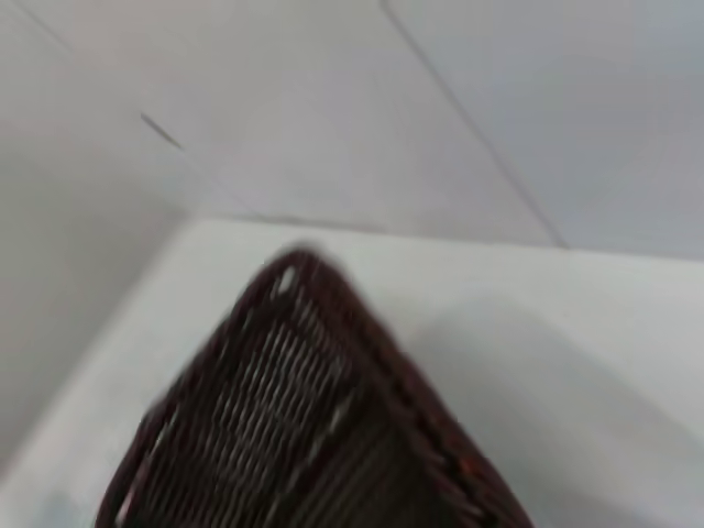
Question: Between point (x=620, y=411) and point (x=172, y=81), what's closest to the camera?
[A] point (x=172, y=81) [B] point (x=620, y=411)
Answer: [B]

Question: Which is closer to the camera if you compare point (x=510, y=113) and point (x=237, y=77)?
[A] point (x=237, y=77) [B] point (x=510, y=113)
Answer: [B]

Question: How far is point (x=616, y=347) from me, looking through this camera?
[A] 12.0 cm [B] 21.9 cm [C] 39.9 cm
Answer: [C]

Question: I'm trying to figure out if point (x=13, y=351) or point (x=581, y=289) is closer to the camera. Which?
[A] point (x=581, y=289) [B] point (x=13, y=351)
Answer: [A]

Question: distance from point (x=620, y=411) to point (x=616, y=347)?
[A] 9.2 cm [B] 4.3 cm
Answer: [B]

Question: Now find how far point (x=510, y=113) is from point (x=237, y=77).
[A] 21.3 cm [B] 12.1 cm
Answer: [A]

